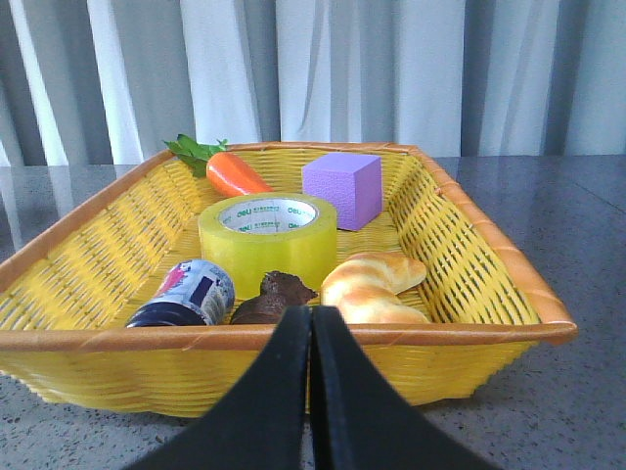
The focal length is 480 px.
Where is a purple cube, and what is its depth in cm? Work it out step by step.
Location: (342, 178)
Endpoints: (302, 190), (381, 190)
Apparent size = 381 − 302 = 79 px
Physical size ≈ 8.0 cm
Depth = focal length × physical size / apparent size = 480 × 8.0 / 79 = 48.6 cm
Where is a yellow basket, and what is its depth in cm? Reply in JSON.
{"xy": [74, 284], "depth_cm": 30.8}
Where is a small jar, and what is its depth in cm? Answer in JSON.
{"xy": [194, 294], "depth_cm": 28.2}
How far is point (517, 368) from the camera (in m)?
0.29
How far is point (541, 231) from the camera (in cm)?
47.9
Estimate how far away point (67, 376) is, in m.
0.23
